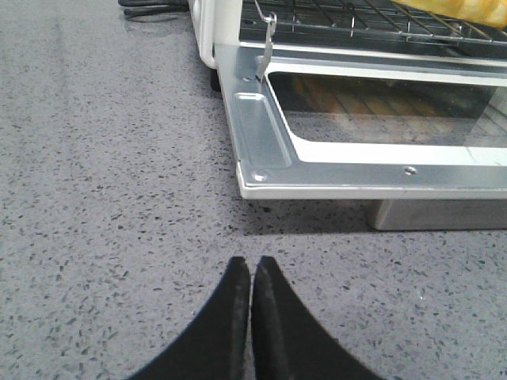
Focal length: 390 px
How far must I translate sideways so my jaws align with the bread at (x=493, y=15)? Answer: Maybe 180mm right.
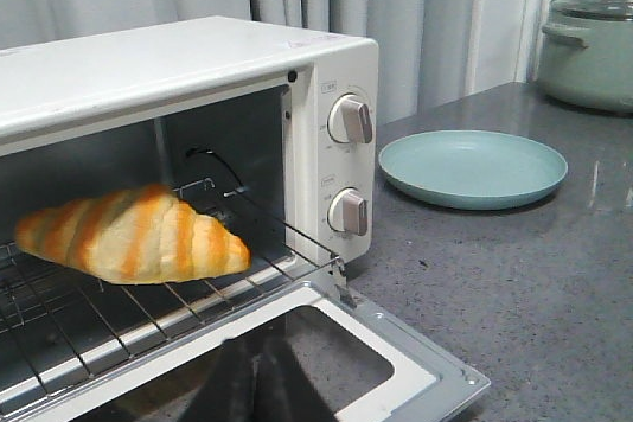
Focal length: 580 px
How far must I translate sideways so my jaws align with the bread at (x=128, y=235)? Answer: Maybe 75mm left.
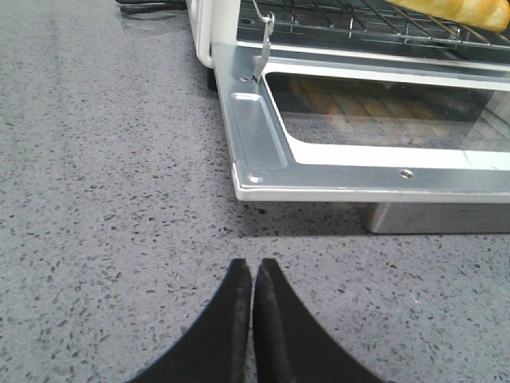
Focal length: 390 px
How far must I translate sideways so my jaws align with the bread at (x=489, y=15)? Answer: Maybe 173mm right.
